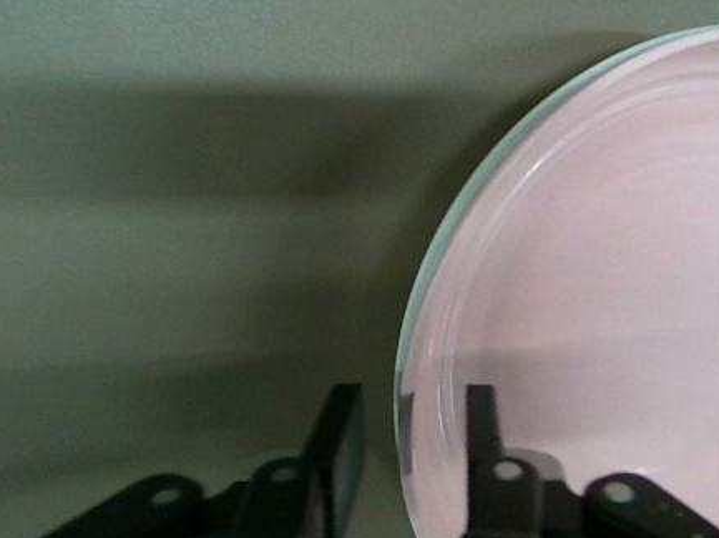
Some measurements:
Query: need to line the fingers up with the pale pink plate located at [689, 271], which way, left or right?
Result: right
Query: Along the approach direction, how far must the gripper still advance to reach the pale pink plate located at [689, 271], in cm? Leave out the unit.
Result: 4.0
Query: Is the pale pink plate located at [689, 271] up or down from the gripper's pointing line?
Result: up
